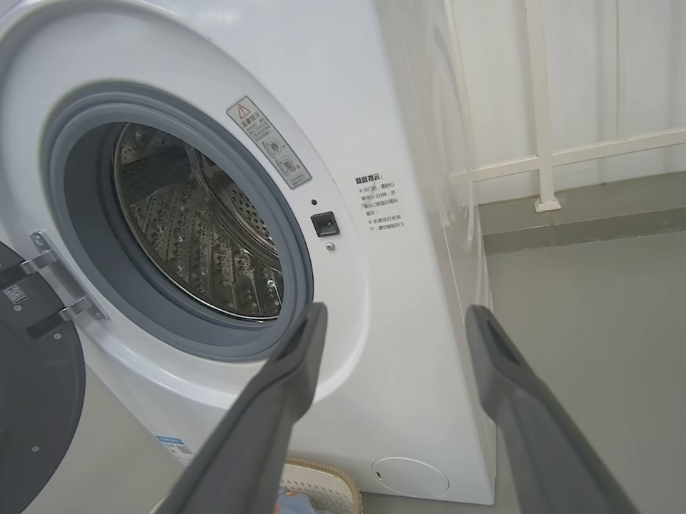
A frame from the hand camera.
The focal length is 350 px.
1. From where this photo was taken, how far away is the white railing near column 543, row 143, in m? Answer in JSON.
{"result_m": 0.880}
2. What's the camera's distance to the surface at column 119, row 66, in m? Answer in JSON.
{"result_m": 0.305}
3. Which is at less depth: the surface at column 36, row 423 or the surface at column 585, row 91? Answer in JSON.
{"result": "surface at column 36, row 423"}
